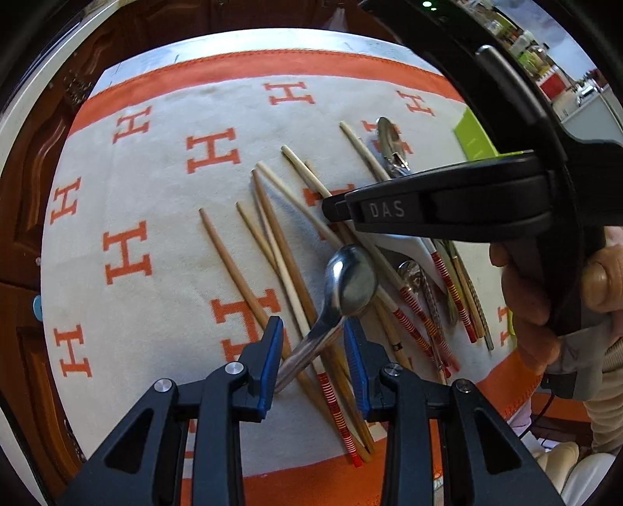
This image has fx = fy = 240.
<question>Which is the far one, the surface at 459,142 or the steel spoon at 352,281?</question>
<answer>The surface at 459,142.</answer>
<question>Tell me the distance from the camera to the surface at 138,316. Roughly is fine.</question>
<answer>About 140 mm.</answer>
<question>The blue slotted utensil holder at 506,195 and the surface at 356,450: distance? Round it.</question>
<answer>I can't tell, because I don't see any blue slotted utensil holder.</answer>
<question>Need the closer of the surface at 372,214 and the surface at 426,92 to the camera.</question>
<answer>The surface at 372,214.</answer>
